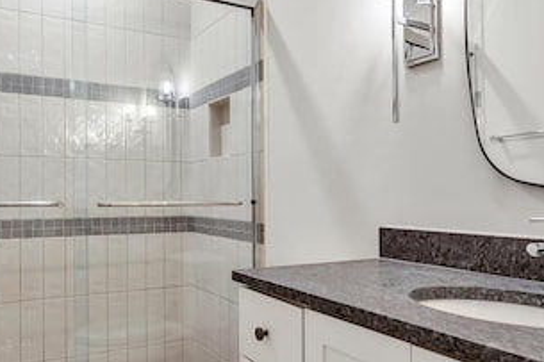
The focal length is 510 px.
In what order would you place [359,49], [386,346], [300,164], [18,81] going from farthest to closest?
1. [18,81]
2. [300,164]
3. [359,49]
4. [386,346]

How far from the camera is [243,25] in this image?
239 centimetres

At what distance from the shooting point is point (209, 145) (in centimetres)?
252

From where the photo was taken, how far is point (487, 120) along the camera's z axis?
4.24ft

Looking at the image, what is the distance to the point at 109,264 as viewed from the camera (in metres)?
2.49

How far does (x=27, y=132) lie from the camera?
2.37 meters

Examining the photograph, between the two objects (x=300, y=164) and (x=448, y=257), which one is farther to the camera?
(x=300, y=164)

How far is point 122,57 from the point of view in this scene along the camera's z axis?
246cm

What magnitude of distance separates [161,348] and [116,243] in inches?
23.3

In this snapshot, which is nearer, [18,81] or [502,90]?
[502,90]

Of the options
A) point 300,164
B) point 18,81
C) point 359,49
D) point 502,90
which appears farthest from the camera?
point 18,81

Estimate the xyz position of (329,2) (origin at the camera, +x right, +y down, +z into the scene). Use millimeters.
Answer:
(204, -643, 1875)

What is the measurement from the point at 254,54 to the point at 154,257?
44.6 inches

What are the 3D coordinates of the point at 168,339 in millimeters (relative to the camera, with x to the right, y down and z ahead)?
(-537, 822, 2570)

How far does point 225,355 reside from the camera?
2388mm

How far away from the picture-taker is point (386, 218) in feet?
5.18

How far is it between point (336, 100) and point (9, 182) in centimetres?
156

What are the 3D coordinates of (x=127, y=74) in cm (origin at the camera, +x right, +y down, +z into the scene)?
(-71, -51, 247)

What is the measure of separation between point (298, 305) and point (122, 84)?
1735 mm

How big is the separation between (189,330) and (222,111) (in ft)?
3.70

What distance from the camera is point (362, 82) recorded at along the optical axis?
1.69 m

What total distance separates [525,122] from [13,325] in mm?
2281

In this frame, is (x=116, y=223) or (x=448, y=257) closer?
(x=448, y=257)
